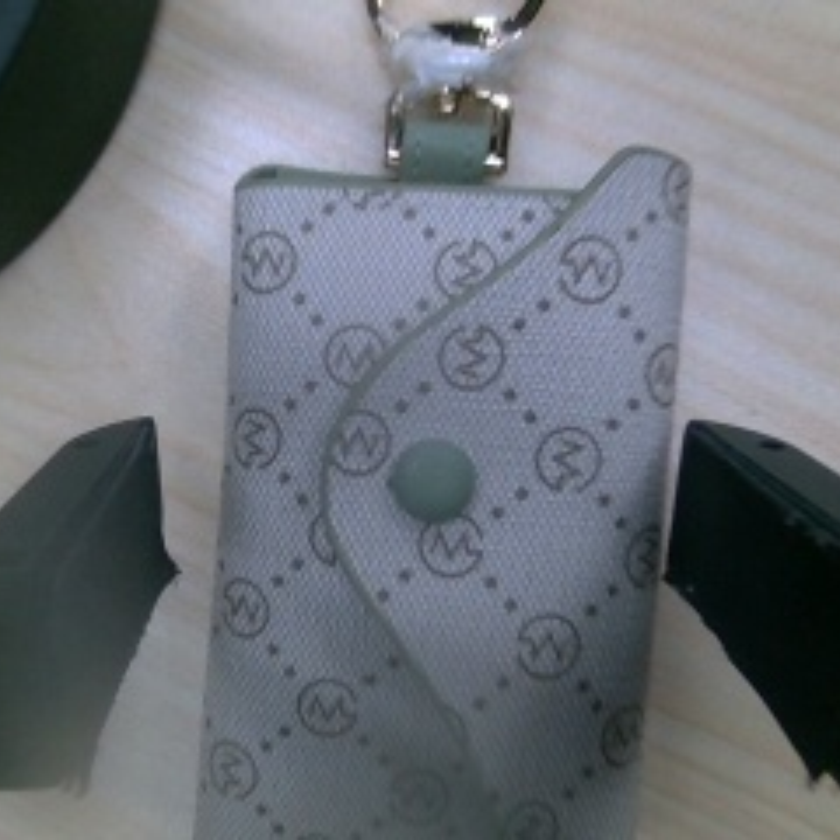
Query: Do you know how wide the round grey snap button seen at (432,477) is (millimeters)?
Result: I'd put it at 11 millimeters.
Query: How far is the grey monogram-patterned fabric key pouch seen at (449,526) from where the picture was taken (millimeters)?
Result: Approximately 97 millimeters.
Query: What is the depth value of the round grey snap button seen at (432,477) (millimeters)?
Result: I'd estimate 95 millimeters.
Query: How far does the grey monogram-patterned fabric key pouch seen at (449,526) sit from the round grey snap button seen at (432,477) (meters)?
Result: Approximately 0.007 meters.
